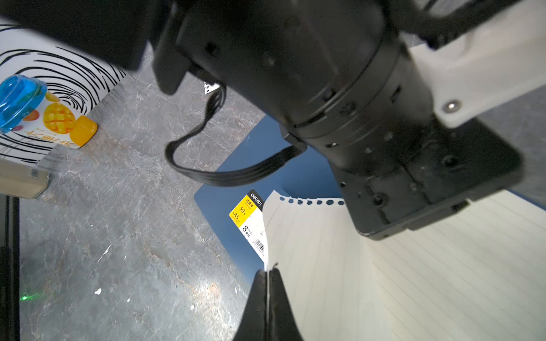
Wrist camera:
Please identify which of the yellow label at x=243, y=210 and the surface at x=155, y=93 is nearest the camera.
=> the yellow label at x=243, y=210
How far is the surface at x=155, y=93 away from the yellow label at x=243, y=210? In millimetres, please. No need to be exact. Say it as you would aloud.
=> two hundred ninety-eight millimetres
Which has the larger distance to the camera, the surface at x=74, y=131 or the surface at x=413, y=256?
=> the surface at x=74, y=131
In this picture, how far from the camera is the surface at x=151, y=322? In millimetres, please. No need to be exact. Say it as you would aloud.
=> two hundred ten millimetres
